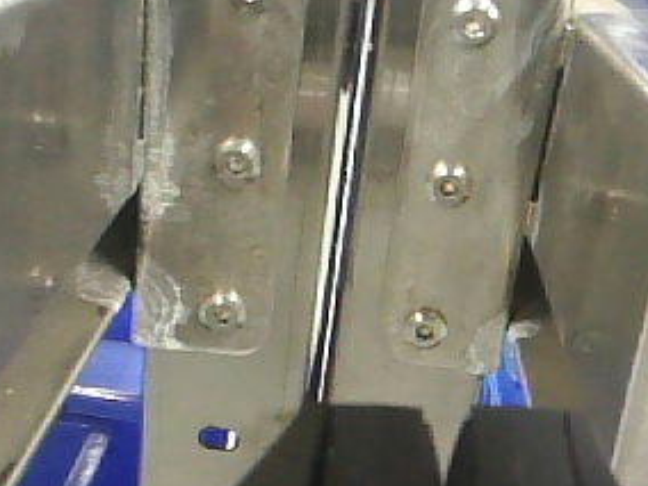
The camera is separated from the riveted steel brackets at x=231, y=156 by 30 cm.
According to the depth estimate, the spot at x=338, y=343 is 36 cm from the camera.
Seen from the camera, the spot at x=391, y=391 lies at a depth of 36 cm.
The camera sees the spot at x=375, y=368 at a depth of 35 cm.
